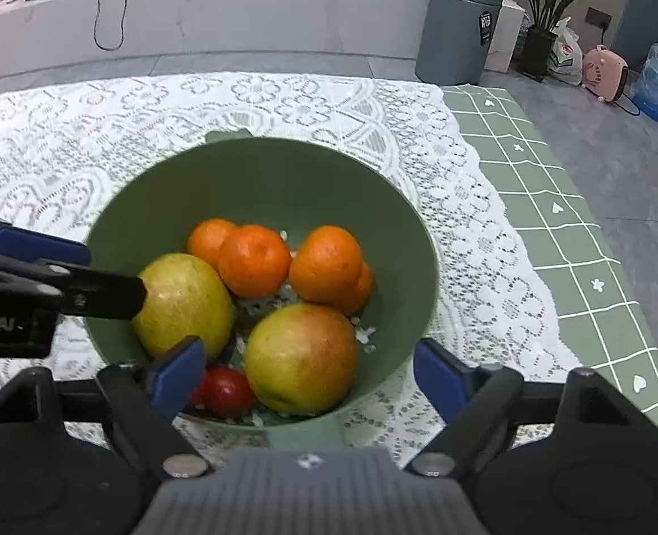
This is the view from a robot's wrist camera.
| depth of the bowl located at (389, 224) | 265 mm. |
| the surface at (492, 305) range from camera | 311 mm. |
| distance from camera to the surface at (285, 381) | 208 mm. |
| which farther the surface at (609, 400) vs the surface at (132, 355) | The surface at (132, 355). |
